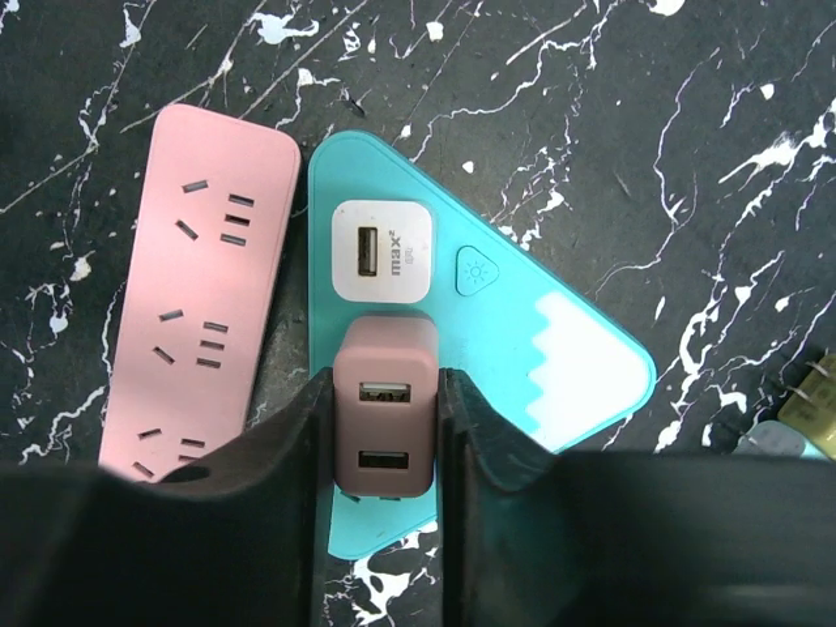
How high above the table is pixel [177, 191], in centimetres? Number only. 2.8
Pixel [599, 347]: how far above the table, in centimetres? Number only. 4.6
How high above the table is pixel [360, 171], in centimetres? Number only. 3.3
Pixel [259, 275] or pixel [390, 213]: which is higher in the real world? pixel [390, 213]
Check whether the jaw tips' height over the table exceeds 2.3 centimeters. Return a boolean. True
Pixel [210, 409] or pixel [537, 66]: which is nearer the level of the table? pixel [537, 66]
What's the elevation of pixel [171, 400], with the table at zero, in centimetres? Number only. 2.9
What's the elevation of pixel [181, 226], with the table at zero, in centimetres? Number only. 2.8
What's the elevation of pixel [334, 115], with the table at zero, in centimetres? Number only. 0.0
